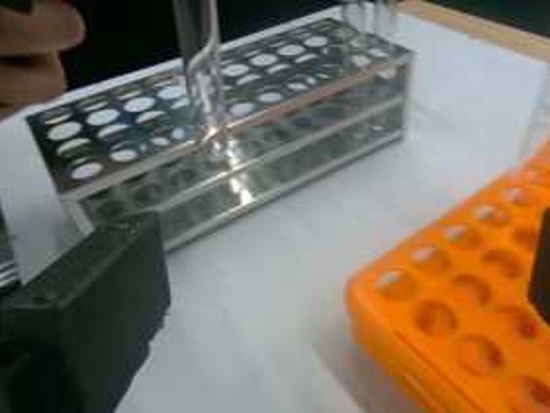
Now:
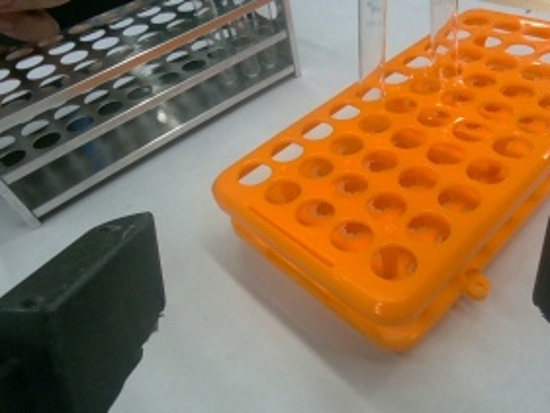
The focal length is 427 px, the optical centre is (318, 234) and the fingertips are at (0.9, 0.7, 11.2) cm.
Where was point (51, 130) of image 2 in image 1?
[151, 180]
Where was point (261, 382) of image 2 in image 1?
out of view
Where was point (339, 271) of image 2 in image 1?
out of view
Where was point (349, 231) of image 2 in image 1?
[531, 395]
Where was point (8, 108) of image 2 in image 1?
[118, 162]
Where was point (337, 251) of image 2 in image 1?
out of view
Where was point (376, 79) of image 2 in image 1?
[520, 177]
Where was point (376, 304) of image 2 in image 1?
out of view
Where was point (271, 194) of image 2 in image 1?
[421, 318]
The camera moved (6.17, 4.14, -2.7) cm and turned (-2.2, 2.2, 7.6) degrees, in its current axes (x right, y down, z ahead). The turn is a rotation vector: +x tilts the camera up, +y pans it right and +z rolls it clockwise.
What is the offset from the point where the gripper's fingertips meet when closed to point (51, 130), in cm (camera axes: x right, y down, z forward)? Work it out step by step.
In image 1: (151, 180)
Lens distortion: small
Corrected for the turn = (151, 180) rotated by (2.2, -2.2, -7.6) degrees = (124, 186)
Shift in x = 124 - 51 = 73 px
Pixels from centre = 124 - 318 = -194 px
Depth = (focal length × move right - pixels from centre × move ahead) / shift = (427 × 6.17 - (-194) × (-2.7)) / 73 = (2634.59 - 523.8) / 73 = 2110.79 / 73 = 28.9 cm
Right of the camera = (x - centre x) × depth / focal length = (51 - 318) × 28.9 / 427 = -18.1 cm
Down from the camera = (y - centre y) × depth / focal length = (130 - 234) × 28.9 / 427 = -7.0 cm
From the fingertips = (right, down, depth) - fingertips = (-18.1, -7.0, 28.9) - (0.9, 0.7, 11.2) = (-19.0, -7.7, 17.7) cm
Would closing now pinch that exact spot? no
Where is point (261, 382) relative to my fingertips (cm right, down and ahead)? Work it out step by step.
In image 1: out of view, so can't triangulate
Estimated depth ≈ 19.3 cm
Right of the camera = (x - centre x) × depth / focal length = (261 - 318) × 19.3 / 427 = -2.6 cm
Down from the camera = (y - centre y) × depth / focal length = (382 - 234) × 19.3 / 427 = 6.7 cm
From the fingertips = (right, down, depth) - fingertips = (-2.6, 6.7, 19.3) - (0.9, 0.7, 11.2) = (-3.5, 6.0, 8.1) cm
Would closing now pinch that exact spot? no
